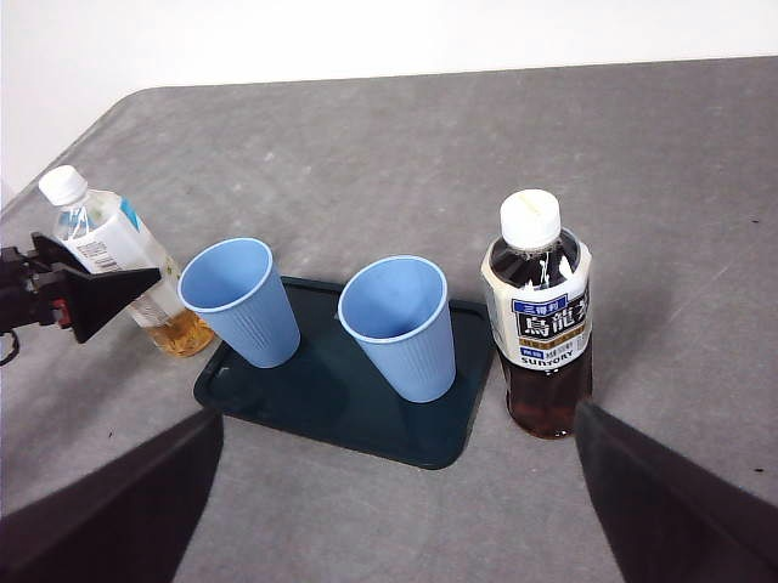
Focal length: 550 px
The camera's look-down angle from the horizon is 48°.
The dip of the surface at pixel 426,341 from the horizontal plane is 87°.
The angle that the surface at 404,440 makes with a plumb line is 89°.
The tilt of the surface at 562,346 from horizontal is 90°.
